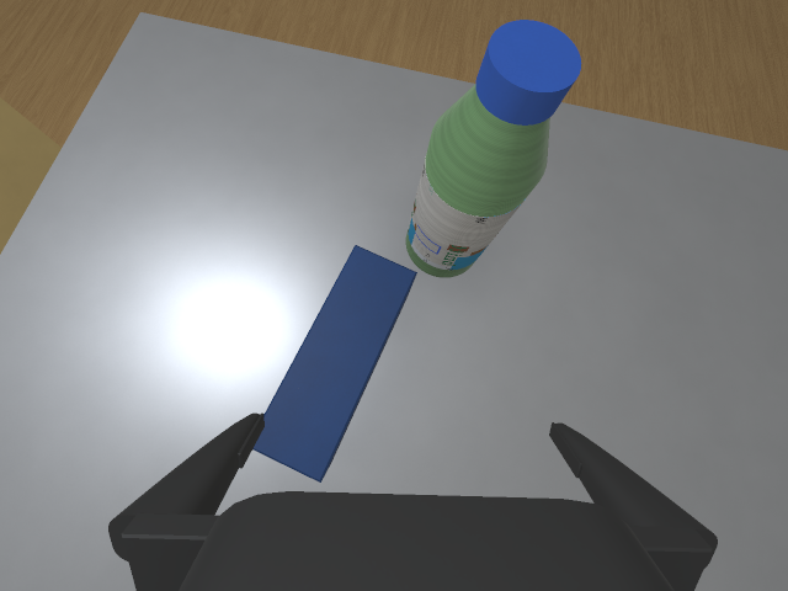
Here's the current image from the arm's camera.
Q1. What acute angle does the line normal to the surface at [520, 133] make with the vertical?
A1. 65°

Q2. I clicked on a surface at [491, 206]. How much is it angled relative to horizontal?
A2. 90°

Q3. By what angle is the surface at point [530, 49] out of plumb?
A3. 90°

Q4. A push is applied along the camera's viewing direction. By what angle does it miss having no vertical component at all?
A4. 73°

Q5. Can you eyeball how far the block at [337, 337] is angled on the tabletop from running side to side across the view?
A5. 66°

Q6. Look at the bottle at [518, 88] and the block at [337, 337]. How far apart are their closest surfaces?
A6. 2.2 centimetres

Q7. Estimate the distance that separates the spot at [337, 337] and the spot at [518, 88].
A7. 12.1 centimetres

